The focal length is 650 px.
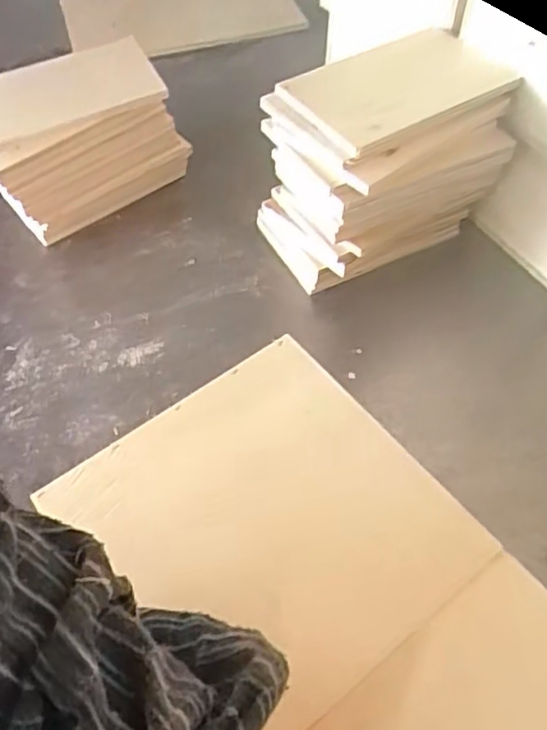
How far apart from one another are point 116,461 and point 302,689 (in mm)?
173

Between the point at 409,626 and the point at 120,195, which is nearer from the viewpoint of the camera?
the point at 409,626

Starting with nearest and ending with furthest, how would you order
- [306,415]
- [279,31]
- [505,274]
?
[306,415] < [505,274] < [279,31]

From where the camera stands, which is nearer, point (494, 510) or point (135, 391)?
point (494, 510)

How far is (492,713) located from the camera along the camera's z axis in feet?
1.068

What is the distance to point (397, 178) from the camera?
1.829 ft

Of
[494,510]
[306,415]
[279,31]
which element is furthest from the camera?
[279,31]

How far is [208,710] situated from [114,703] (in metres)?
0.038

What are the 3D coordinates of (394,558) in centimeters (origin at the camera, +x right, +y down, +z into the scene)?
(7.0, 11.1, 37.6)

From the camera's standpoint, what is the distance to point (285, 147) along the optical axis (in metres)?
0.609

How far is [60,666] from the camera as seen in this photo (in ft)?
0.759

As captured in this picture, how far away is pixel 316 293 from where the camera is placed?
2.171 feet

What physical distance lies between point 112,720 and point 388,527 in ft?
0.645

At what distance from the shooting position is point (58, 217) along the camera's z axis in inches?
27.22

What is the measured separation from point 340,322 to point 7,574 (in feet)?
1.503

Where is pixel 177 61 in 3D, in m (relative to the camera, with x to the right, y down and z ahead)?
(-0.145, -0.460, 0.984)

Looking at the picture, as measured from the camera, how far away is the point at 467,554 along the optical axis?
375 millimetres

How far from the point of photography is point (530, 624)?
35.1 cm

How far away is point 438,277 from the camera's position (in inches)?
27.27

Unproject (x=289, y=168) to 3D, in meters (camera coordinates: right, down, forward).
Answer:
(0.015, -0.188, 0.622)

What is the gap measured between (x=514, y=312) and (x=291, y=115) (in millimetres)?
298

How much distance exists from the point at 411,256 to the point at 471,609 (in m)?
0.435

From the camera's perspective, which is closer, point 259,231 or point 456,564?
point 456,564
